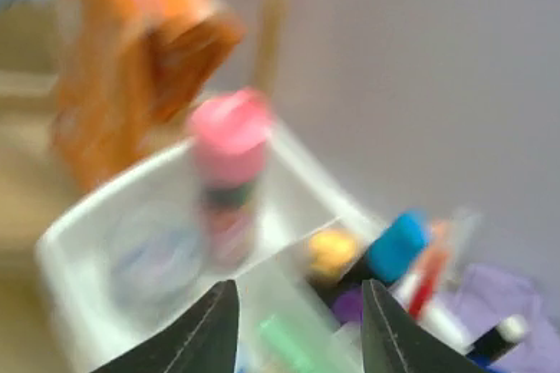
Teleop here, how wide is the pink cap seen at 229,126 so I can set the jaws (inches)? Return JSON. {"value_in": 1.8}
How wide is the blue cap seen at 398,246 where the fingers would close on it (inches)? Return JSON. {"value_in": 0.9}
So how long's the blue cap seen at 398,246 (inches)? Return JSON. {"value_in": 1.6}
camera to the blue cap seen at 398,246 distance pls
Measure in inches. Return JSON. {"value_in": 12.2}
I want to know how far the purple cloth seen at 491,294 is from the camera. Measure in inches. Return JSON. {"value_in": 24.8}
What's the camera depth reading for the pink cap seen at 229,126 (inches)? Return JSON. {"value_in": 11.7}
